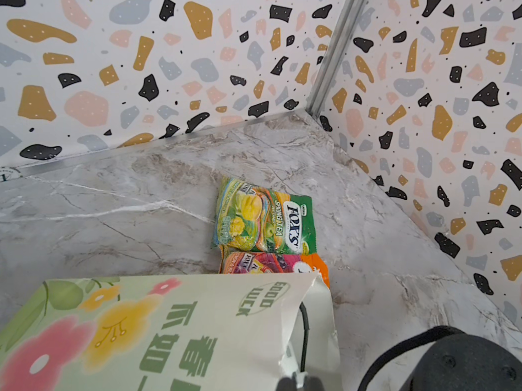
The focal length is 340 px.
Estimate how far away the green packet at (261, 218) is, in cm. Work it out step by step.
Actual size ~ 16.1 cm
Edges: (216, 210), (314, 228)
Size in pixels = sqrt((314 - 216)**2 + (228 - 210)**2) = 100 px
Depth = focal length * actual size / size in pixels = 340 * 16.1 / 100 = 54.7 cm
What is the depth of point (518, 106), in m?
0.56
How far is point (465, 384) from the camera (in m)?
0.15
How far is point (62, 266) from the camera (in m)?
0.40
